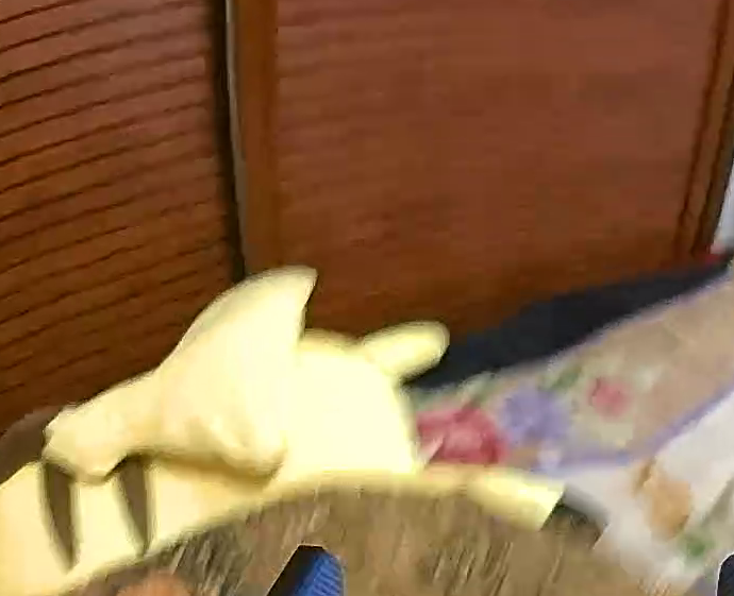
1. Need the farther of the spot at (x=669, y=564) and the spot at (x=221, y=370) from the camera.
spot at (x=669, y=564)
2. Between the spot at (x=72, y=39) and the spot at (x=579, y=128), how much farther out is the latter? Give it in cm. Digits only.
27.6
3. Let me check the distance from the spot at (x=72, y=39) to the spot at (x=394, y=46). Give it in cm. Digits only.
29.4
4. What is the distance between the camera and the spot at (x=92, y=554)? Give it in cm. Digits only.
39.3
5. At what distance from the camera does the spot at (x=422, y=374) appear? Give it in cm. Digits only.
71.9
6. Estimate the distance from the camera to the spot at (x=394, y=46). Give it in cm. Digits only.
59.8
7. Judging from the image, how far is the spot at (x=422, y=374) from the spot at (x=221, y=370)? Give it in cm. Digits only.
32.5
